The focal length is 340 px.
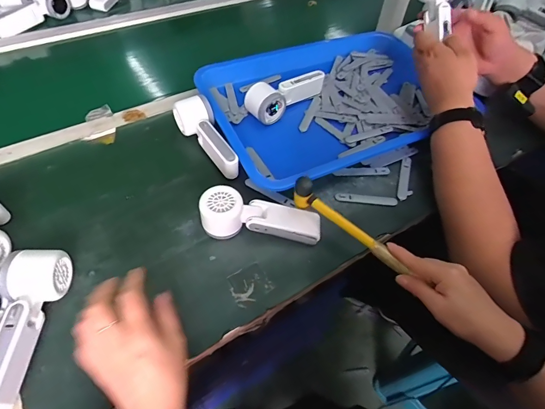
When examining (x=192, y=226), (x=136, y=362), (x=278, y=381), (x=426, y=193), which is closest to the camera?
(x=136, y=362)

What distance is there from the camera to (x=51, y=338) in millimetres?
387

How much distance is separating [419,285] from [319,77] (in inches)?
17.05

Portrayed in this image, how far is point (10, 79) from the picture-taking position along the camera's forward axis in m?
0.828

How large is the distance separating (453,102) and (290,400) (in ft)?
2.833

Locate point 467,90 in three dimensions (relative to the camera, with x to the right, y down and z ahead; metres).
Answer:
(0.302, -0.176, 0.534)

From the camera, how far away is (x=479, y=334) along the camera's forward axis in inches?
14.25

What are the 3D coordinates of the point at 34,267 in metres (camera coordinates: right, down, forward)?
(-0.266, 0.070, 0.385)

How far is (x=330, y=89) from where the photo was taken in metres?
0.688

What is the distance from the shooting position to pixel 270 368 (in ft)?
3.188

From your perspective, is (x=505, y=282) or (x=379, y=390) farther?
(x=379, y=390)

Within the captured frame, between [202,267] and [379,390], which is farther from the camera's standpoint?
[379,390]

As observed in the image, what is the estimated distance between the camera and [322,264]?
18.41 inches

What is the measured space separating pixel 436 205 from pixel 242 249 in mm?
302

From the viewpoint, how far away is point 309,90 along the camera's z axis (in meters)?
0.659

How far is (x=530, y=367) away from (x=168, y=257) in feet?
1.397

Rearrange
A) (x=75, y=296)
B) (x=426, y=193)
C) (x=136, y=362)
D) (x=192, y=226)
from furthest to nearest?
(x=426, y=193), (x=192, y=226), (x=75, y=296), (x=136, y=362)

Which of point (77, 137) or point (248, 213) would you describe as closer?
point (248, 213)

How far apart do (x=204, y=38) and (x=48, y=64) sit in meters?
0.895

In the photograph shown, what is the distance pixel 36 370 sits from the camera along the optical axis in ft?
1.206

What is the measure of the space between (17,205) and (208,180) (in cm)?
26.9

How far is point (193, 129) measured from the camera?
0.576m

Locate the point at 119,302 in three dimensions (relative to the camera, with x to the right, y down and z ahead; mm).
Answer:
(-148, 94, 332)
